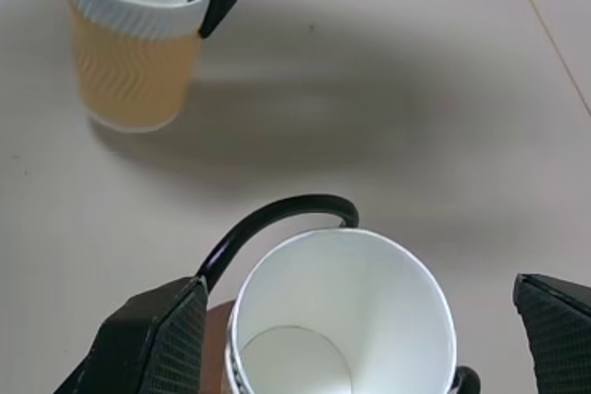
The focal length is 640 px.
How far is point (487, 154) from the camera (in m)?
0.40
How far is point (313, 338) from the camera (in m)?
0.31
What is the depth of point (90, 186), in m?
0.32
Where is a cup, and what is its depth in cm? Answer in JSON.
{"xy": [136, 21], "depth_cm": 26.4}
